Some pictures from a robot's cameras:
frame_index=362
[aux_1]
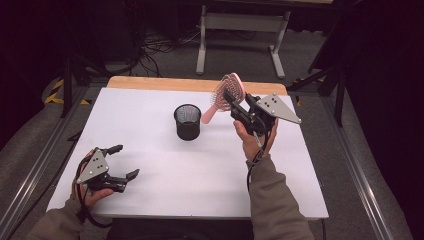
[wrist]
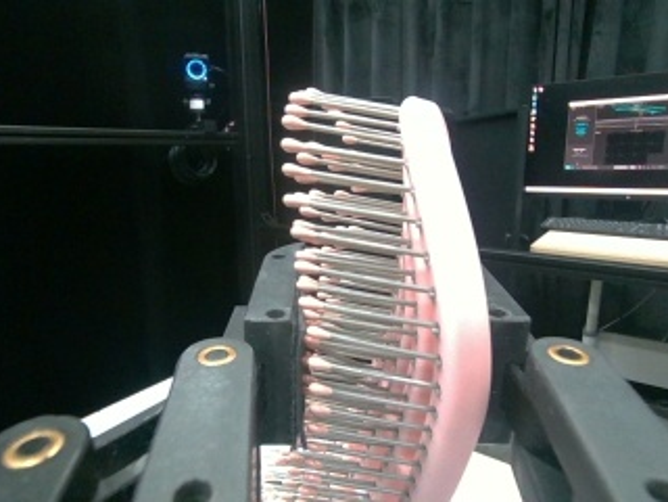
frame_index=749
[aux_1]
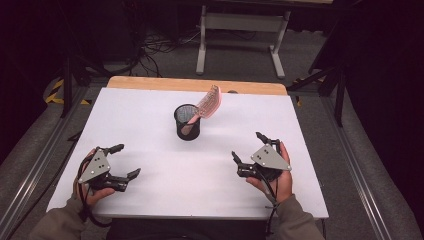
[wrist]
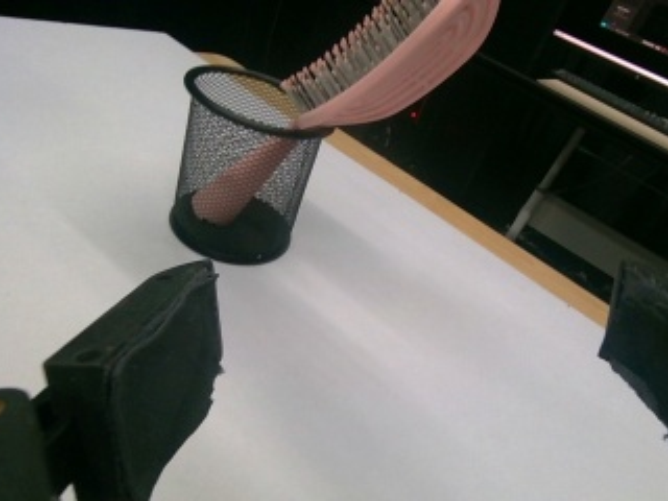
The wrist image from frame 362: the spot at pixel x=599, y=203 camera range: 1.49 m
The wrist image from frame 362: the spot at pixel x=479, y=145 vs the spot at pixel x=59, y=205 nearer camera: the spot at pixel x=59, y=205
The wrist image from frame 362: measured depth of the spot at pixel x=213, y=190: 1.48 m
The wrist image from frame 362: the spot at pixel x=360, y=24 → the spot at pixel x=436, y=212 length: 2.20 m
